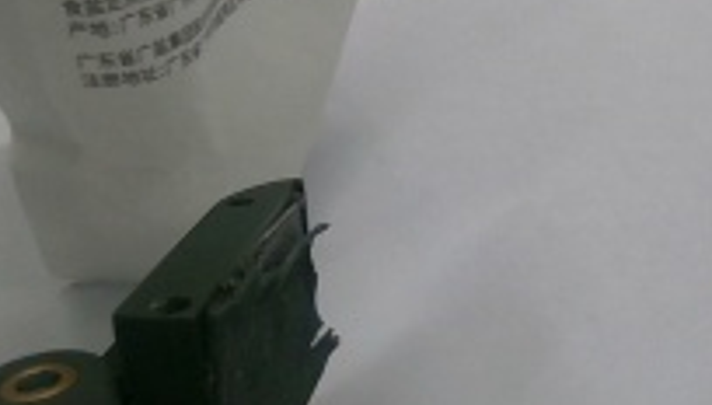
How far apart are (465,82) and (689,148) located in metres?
0.061

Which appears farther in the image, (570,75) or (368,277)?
(570,75)

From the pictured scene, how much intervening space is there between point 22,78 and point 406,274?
3.09 inches

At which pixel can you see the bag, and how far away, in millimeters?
(169,8), 101 millimeters

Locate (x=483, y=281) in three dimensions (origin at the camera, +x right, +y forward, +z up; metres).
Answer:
(0.027, 0.156, -0.016)

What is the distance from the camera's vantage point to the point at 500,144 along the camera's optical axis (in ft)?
0.590

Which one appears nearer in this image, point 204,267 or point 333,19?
point 204,267

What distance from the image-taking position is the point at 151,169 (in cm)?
11.5

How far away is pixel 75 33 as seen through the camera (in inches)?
3.79

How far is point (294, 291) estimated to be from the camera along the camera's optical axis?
0.318ft

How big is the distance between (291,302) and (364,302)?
5.6 centimetres

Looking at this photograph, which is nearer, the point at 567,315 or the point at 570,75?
the point at 567,315

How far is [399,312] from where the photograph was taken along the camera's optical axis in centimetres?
14.8

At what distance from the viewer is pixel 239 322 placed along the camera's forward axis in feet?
0.260

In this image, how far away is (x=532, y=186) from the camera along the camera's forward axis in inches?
6.81

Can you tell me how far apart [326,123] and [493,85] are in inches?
1.82

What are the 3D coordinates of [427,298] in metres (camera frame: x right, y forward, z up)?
(0.015, 0.151, -0.019)

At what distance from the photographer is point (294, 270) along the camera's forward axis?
9.7 centimetres
